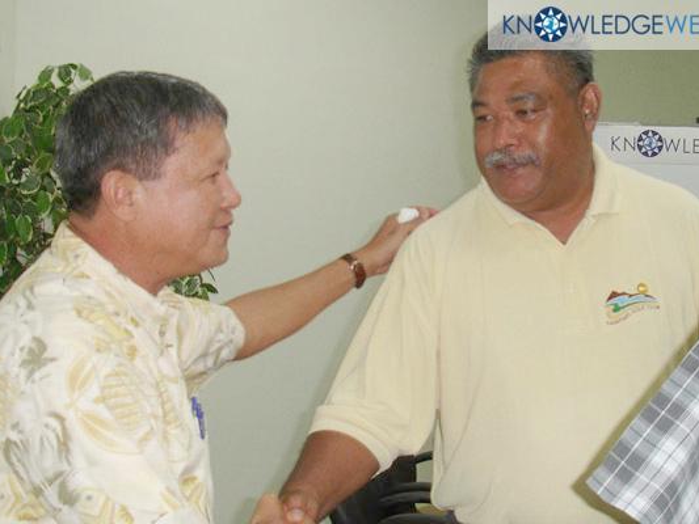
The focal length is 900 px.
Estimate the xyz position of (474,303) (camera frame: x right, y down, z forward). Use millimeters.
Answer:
(272, 90, 1960)

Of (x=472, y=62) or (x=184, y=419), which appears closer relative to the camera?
(x=184, y=419)

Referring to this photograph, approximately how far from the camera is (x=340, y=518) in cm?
242

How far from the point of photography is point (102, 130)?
1.40 metres

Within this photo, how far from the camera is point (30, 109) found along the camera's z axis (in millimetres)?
3422

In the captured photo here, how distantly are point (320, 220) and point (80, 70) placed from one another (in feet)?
5.17

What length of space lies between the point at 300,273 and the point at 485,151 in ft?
8.75

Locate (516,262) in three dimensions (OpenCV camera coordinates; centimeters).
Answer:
(37, 0, 201)

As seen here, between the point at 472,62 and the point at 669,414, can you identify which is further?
the point at 472,62

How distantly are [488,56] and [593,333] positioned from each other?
67 centimetres

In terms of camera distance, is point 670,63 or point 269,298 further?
point 670,63

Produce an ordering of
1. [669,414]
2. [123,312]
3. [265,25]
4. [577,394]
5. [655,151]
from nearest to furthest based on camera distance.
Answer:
1. [669,414]
2. [123,312]
3. [577,394]
4. [655,151]
5. [265,25]

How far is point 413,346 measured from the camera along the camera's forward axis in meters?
1.97

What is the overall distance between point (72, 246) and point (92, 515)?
0.43 metres

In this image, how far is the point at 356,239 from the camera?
15.5 ft

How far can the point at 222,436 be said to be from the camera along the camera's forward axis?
4.53 m

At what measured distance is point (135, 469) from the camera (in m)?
1.12

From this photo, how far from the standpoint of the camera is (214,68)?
442 centimetres

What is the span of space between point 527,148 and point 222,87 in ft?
8.83

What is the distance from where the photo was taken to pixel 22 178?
3.37 meters

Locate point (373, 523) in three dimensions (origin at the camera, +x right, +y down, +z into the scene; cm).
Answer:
(7, 73, 251)

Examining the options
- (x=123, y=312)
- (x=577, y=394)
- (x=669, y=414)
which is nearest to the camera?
(x=669, y=414)

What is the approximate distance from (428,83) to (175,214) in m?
3.50
